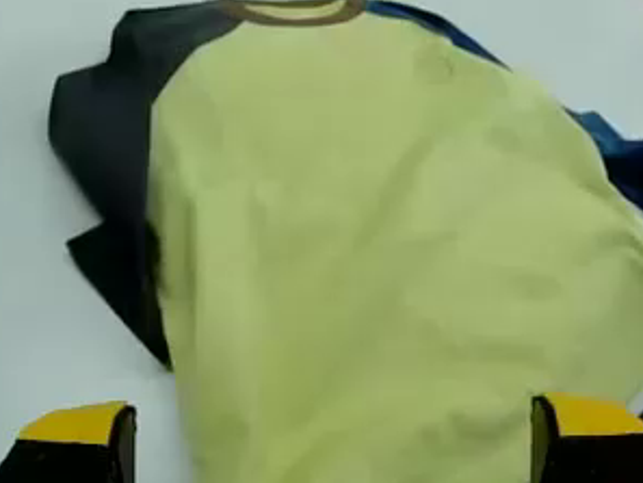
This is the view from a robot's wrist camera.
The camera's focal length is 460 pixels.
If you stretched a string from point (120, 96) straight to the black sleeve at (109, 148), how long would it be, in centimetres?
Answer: 4.8
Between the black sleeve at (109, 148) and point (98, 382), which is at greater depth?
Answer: black sleeve at (109, 148)
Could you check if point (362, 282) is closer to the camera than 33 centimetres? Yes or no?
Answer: yes
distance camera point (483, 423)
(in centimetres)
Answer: 19.2
